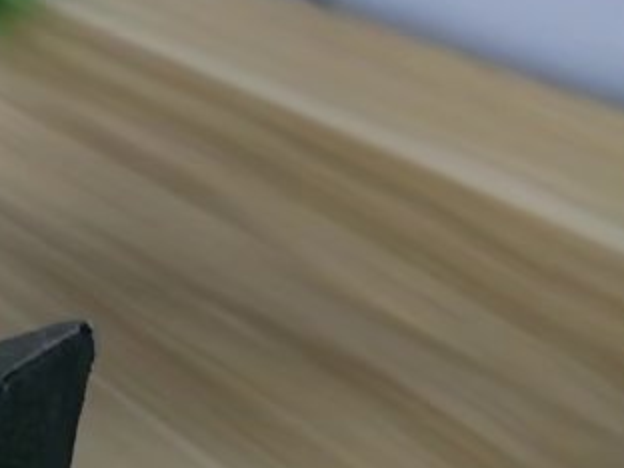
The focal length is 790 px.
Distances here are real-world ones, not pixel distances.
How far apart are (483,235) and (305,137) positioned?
0.087 meters

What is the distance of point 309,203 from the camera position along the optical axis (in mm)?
307

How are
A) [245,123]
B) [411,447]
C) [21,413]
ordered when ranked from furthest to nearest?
[245,123], [411,447], [21,413]

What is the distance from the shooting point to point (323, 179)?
0.310 meters

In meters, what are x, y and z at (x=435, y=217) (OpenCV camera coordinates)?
(0.045, -0.006, 0.287)

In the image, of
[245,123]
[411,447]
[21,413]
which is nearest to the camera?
[21,413]

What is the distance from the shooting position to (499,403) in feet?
0.817

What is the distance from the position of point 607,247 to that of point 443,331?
2.42 inches

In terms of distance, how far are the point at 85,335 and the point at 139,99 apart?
0.274 m

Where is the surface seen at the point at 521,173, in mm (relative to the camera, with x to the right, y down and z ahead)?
(76, -22, 285)

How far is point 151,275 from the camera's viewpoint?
1.029 ft

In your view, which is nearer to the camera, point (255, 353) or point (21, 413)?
point (21, 413)

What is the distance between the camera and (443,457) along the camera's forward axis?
248 millimetres

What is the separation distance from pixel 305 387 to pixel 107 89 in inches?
7.23

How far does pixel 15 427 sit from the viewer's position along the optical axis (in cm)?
7.5

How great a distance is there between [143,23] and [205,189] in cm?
11.0

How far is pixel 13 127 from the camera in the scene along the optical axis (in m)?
0.380

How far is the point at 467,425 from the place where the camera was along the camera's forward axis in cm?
25.0

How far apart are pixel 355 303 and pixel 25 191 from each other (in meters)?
0.172

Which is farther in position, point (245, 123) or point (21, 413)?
point (245, 123)

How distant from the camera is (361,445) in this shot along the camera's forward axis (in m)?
0.257

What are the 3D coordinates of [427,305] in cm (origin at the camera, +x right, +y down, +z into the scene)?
(4.0, 2.5, 27.2)
